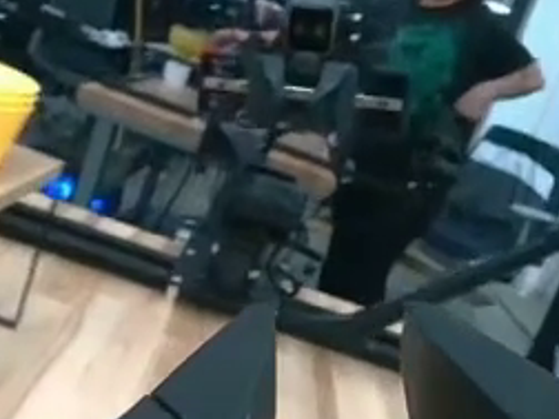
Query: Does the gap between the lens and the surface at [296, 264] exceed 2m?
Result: no
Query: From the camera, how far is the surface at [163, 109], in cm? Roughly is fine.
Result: 223cm
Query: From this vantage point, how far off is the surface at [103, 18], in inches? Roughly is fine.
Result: 167in
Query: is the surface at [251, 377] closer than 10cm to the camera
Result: yes
